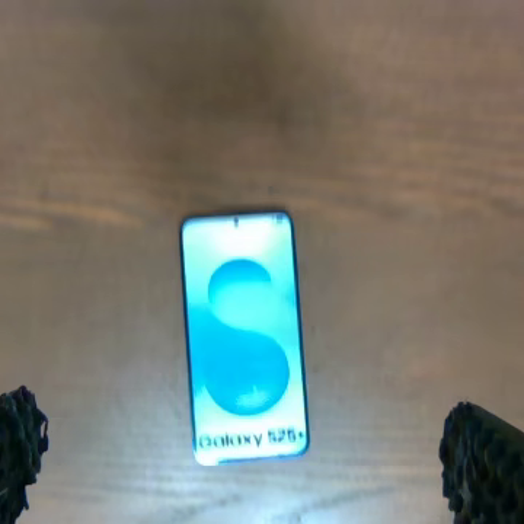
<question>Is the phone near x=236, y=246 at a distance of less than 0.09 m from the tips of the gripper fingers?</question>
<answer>no</answer>
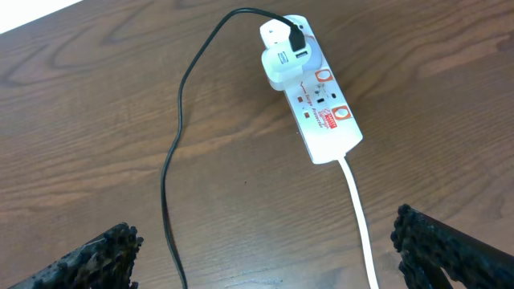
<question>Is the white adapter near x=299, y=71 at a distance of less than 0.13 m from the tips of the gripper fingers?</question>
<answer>no</answer>
